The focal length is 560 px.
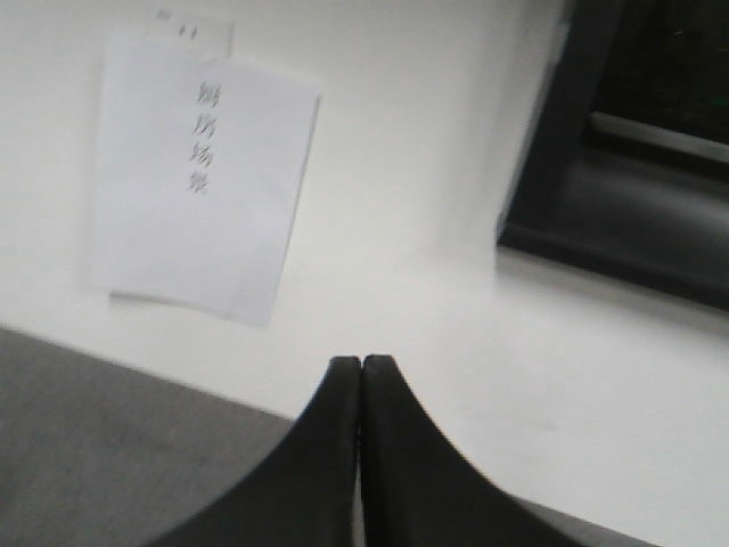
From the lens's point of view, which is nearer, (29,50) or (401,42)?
(401,42)

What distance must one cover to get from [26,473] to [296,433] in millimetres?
569

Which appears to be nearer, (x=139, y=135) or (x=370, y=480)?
(x=370, y=480)

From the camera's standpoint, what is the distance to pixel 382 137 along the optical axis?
55.1 centimetres

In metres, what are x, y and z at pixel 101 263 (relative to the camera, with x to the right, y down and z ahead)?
(-0.292, 0.010, 0.623)

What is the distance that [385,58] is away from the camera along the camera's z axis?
0.528 meters

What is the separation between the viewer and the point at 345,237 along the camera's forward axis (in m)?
0.590

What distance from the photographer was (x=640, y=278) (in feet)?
1.652

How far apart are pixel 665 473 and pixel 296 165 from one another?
0.508m

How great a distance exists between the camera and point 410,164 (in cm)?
55.5

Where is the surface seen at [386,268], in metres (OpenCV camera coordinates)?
(0.021, 0.014, 0.593)

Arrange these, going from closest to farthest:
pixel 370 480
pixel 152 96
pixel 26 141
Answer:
pixel 370 480 → pixel 152 96 → pixel 26 141

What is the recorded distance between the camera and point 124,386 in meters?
0.666

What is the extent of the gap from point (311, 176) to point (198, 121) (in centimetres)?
12.5

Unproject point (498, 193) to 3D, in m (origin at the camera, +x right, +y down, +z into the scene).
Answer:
(0.128, -0.060, 0.549)

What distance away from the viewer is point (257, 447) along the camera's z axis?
2.038 feet

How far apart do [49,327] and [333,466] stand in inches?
29.00

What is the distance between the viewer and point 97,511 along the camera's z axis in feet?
1.674

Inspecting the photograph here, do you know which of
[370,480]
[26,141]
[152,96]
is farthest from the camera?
[26,141]

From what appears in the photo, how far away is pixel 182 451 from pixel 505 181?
0.432 meters

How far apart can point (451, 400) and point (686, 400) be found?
23.6 centimetres

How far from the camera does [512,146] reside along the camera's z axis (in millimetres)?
533

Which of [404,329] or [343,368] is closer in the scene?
[343,368]
